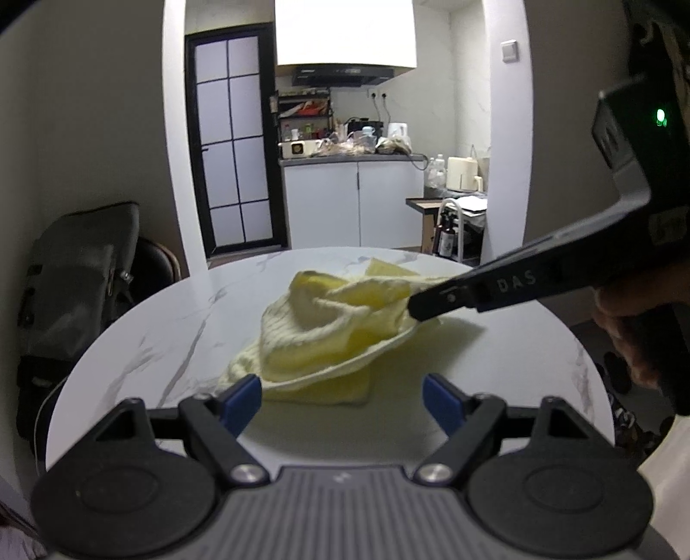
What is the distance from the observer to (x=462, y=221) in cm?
127.8

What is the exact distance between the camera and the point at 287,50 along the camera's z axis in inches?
62.23

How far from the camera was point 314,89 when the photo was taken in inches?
79.63

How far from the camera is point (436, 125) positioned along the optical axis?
238.4 centimetres

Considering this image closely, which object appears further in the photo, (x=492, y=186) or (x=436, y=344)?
(x=492, y=186)

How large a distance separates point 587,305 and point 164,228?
1931mm

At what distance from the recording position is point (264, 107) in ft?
6.818

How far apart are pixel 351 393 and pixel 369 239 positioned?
209.4cm

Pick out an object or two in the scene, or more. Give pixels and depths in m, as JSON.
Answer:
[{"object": "crumpled pale yellow towel", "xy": [328, 336], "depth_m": 0.244}, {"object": "round white marble table", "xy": [172, 336], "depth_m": 0.326}, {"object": "kitchen counter", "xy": [349, 160], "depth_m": 1.940}, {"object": "dark bag", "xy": [82, 276], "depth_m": 0.538}]

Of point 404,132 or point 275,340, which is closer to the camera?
point 275,340

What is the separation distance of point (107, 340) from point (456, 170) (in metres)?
2.272

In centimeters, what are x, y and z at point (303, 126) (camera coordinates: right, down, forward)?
(-29.2, -133.9, 212.4)

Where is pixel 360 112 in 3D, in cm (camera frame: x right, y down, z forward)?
(14.1, -153.2, 222.0)

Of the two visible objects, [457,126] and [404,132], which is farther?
[457,126]

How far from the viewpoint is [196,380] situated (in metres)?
0.262

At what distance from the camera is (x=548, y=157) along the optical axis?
2.975ft

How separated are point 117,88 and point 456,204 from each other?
1330 mm

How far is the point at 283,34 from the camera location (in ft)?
4.960
